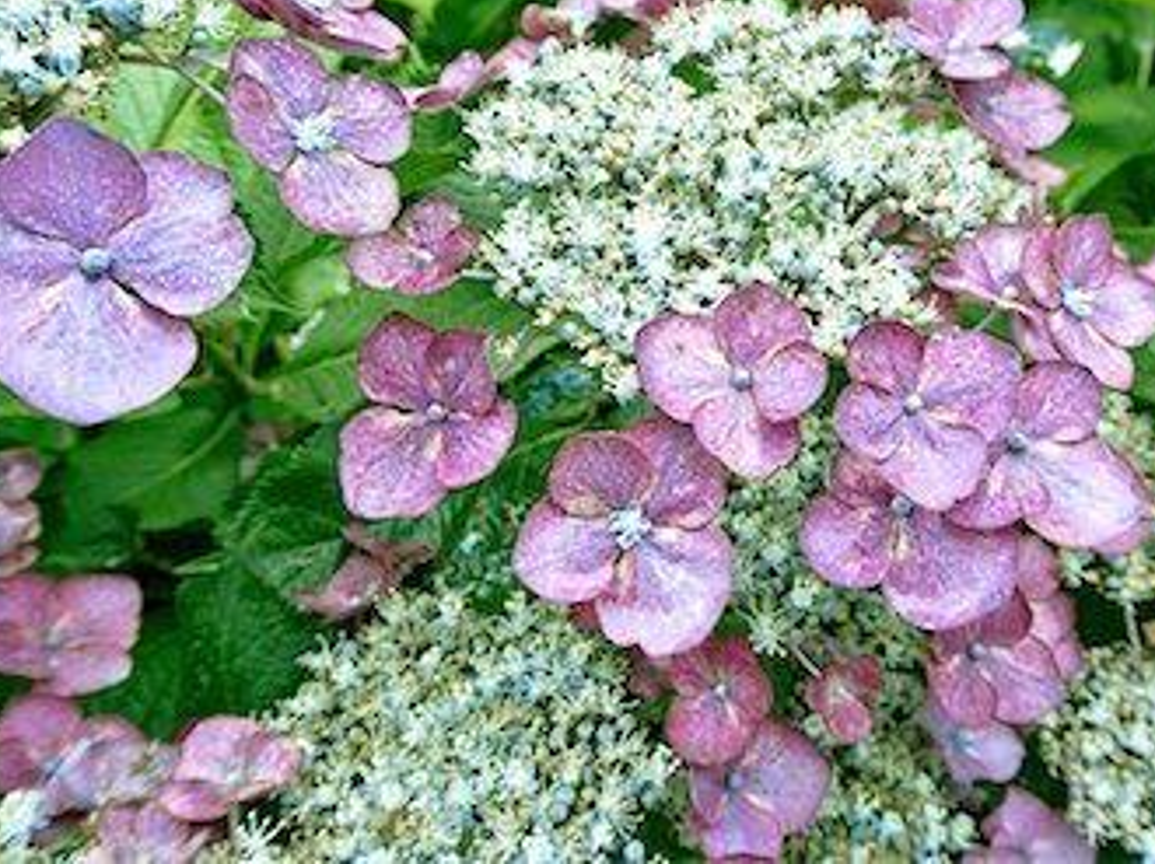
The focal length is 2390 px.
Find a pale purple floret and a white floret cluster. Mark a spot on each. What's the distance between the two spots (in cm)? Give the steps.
Pale purple floret: pixel (635, 536), depth ≈ 35.5 cm
White floret cluster: pixel (726, 173), depth ≈ 37.5 cm
Offset in the image plane ≈ 5.7 cm
Depth offset = 37.5 - 35.5 = 2.0 cm
Straight-line distance = √(offset in the image plane² + depth offset²) = √(5.7² + 2.0²) = 6.0 cm
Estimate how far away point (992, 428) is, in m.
0.358
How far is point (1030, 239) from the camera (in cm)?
38.4
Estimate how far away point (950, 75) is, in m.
0.417
